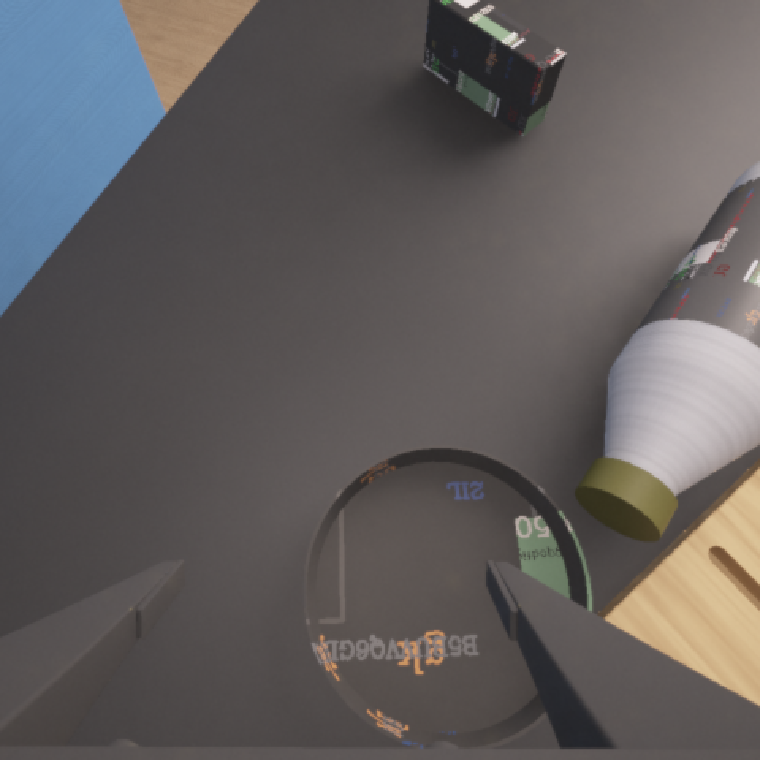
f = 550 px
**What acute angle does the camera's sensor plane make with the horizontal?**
24 degrees

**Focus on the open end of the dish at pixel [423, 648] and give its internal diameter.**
98 mm

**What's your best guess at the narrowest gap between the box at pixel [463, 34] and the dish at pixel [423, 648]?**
184 mm

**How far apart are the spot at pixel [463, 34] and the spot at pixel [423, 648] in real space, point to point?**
288 mm

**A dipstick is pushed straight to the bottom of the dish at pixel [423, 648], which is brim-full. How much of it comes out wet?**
13 mm

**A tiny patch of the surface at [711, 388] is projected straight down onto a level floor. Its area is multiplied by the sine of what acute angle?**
66 degrees

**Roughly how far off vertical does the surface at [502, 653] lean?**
90 degrees

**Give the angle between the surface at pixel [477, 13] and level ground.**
1 degree

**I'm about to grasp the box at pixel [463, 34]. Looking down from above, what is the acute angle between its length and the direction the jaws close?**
47 degrees

